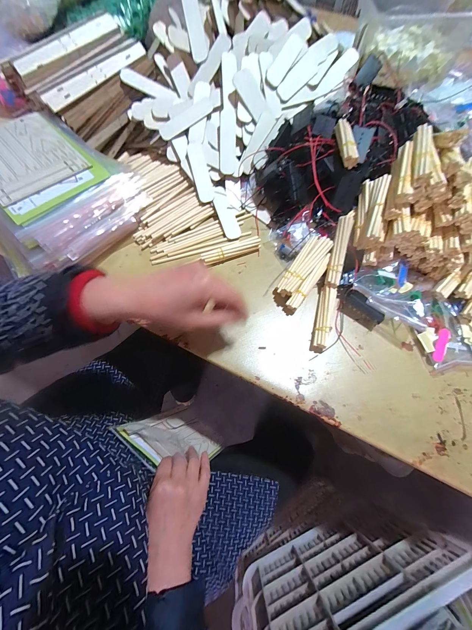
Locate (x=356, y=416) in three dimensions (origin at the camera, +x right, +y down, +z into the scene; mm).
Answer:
(157, 132, 324)

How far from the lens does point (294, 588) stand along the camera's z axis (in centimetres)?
45.9

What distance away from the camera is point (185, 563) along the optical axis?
0.303 m

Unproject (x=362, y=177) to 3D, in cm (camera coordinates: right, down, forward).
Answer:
(18.9, -20.4, 37.2)

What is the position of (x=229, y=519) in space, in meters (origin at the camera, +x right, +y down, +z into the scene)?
(-0.011, 0.343, 0.420)

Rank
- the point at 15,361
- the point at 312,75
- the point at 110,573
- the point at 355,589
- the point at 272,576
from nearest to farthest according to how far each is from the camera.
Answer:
the point at 110,573 < the point at 15,361 < the point at 355,589 < the point at 312,75 < the point at 272,576

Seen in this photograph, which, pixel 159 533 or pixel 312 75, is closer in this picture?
pixel 159 533

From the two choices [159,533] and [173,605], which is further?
[159,533]

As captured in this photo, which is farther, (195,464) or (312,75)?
(312,75)

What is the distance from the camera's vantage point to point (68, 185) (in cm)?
35.5

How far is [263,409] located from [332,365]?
0.709m

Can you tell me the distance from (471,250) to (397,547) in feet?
1.669

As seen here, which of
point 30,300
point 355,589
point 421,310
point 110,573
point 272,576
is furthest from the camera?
point 272,576

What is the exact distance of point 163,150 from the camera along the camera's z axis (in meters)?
0.474

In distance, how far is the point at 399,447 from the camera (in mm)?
310

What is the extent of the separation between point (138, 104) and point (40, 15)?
32.8cm

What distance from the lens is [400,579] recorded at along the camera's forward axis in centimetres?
37.7

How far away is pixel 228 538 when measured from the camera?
1.343 ft

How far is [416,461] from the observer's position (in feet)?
0.997

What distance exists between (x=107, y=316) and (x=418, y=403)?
39.8 cm

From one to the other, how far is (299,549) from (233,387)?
48.9 centimetres

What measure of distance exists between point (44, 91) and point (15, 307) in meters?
0.398

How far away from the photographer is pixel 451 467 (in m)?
0.300
